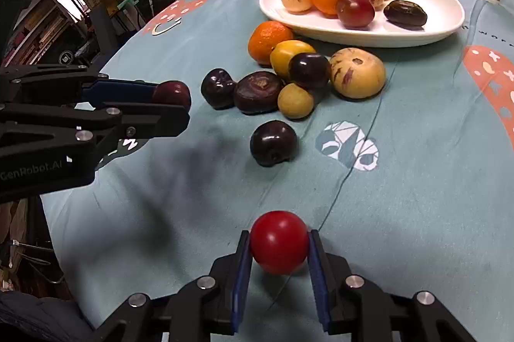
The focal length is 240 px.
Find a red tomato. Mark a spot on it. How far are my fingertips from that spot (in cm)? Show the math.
Where the fingertips would meet: at (283, 243), depth ≈ 12.9 cm
Red tomato: at (279, 242), depth ≈ 10.2 cm
Forward = object depth − fingertip depth = 10.2 − 12.9 = -2.7 cm
Right of the fingertips ≈ -0.2 cm
Down from the fingertips ≈ -0.8 cm
Total distance = √(forward² + right² + down²) = √((-2.7)² + (-0.2)² + (-0.8)²) = 2.8 cm
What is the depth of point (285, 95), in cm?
16.8
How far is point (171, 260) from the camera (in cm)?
15.0
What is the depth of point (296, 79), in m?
0.161
